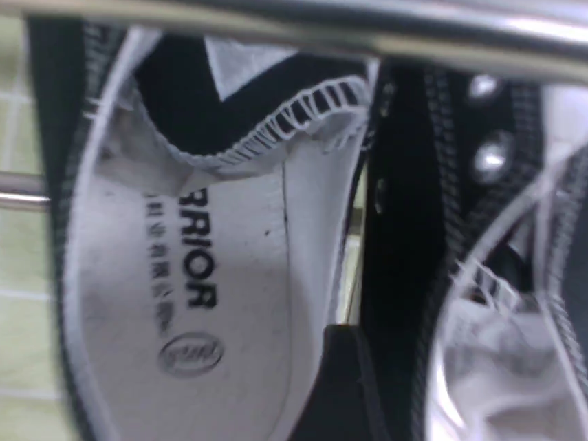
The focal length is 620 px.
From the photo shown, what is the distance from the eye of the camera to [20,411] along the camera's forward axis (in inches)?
9.88

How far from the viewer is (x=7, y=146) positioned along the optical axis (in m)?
0.26

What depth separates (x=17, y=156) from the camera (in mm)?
257

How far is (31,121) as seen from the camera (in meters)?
0.26

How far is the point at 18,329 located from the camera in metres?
0.25

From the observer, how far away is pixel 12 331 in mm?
252

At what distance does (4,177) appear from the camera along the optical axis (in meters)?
0.25

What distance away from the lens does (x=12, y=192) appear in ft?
0.83

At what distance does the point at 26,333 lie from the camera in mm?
253
